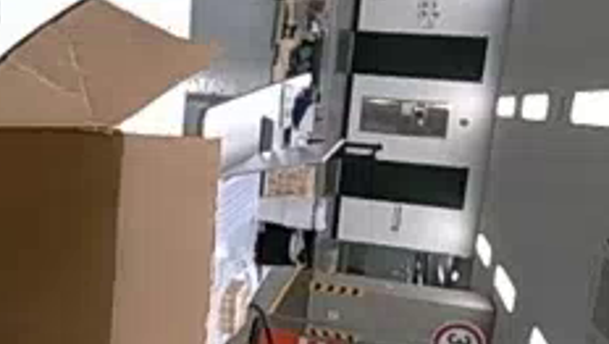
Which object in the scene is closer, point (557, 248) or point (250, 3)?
point (250, 3)

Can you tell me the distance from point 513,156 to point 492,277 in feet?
6.19

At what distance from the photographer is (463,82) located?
1052.5 centimetres

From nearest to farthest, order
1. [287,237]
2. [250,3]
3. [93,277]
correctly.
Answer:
[93,277] → [287,237] → [250,3]

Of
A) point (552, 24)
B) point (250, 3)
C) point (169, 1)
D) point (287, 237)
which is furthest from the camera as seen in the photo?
point (552, 24)

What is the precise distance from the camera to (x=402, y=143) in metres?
10.93

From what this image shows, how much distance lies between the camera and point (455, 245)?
10.89 m

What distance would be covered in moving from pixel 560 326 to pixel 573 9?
3431 mm

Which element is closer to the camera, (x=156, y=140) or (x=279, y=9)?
(x=156, y=140)

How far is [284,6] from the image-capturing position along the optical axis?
493.4cm

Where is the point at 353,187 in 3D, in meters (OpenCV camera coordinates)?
(0.925, 0.323, 11.237)

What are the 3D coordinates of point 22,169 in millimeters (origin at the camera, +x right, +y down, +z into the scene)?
(-175, -2, 340)

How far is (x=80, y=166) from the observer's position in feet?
1.09

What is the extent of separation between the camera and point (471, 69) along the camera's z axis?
10472mm

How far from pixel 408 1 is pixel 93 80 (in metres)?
10.79

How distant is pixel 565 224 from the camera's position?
18.527 ft

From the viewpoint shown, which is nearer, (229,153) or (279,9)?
(229,153)

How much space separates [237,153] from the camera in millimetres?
1364

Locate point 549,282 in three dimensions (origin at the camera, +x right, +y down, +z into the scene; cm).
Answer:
(247.6, 112.7, 586.4)

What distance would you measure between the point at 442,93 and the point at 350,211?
2792 mm

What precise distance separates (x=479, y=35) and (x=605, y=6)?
4.94 metres

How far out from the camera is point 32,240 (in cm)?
33.8

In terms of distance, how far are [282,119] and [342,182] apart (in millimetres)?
9513
